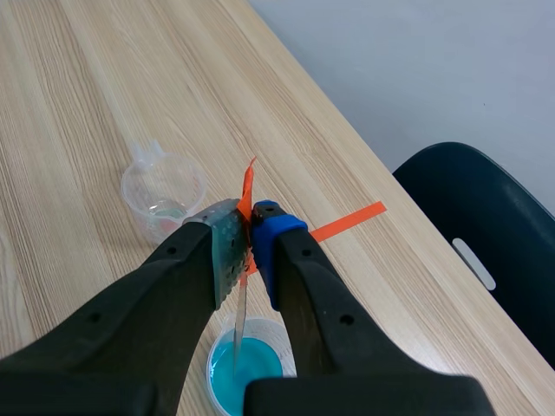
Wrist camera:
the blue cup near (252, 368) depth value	15in
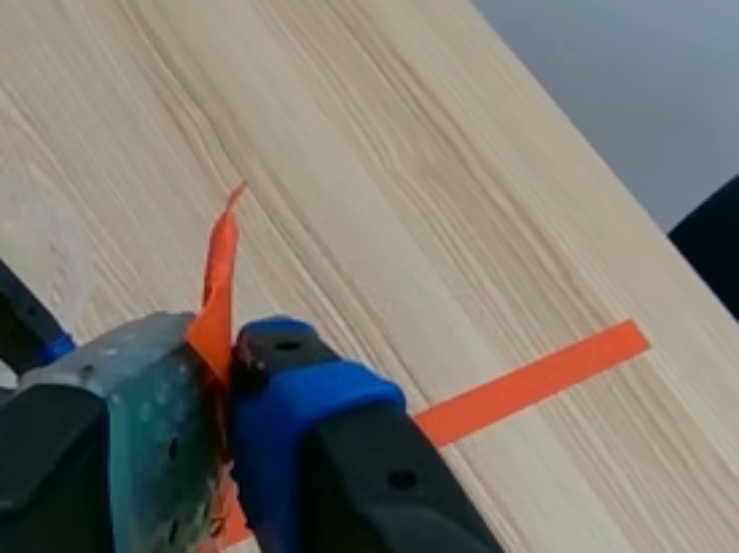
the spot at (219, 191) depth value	22in
